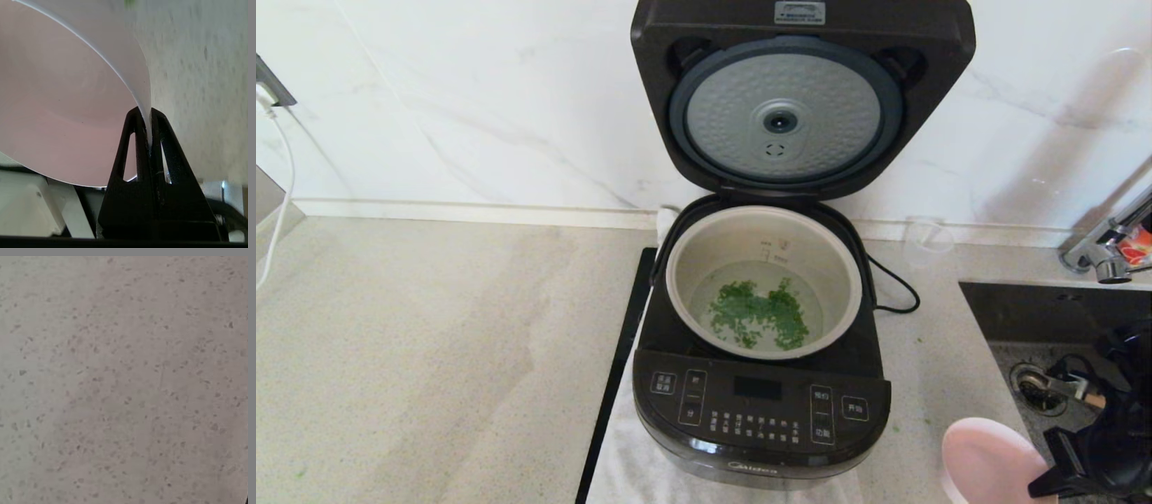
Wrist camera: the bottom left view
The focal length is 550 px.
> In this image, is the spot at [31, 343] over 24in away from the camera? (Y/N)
N
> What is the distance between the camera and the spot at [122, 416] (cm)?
About 33.0cm
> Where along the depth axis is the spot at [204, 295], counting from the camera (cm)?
About 36.8cm
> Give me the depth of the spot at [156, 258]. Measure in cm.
About 39.6cm
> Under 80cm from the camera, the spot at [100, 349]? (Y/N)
Y
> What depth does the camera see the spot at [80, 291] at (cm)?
About 39.1cm
